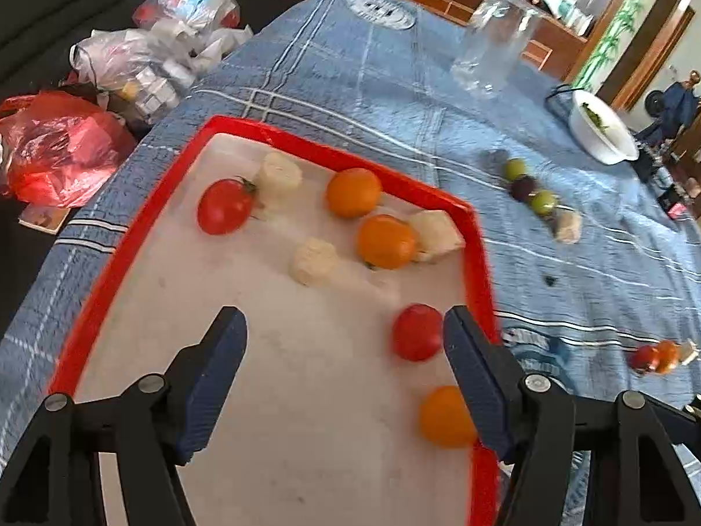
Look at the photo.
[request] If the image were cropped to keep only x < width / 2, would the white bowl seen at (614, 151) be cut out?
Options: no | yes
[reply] yes
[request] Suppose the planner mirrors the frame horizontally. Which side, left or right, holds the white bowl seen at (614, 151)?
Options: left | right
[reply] left
